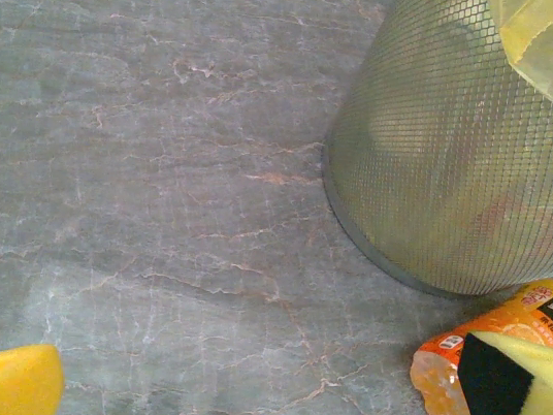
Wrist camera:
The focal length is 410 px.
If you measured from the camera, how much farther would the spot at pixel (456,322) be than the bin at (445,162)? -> 10.3 cm behind.
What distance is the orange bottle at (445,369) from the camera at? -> I'd estimate 26.2 cm.
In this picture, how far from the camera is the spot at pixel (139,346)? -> Depth: 26.0 cm.
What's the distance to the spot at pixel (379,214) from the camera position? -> Estimated at 29.4 cm.
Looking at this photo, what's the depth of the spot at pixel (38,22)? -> Roughly 35.4 cm.
